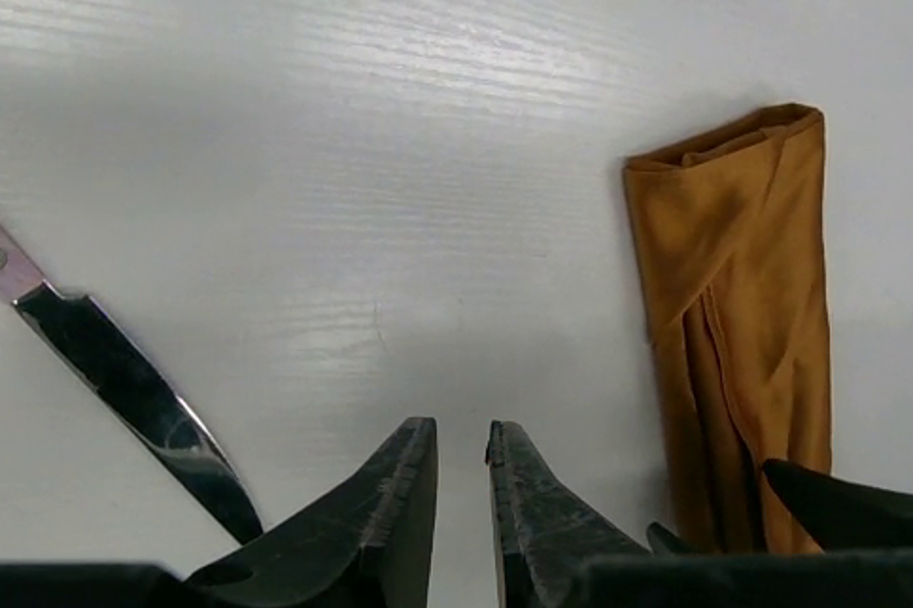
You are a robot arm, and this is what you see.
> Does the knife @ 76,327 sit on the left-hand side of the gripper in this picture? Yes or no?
Yes.
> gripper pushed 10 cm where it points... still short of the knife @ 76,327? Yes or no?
No.
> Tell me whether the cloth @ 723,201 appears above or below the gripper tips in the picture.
In the picture, the cloth @ 723,201 is above the gripper tips.
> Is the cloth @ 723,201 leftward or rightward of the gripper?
Hmm, right.
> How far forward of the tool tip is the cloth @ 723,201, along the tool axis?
About 133 mm, forward only.
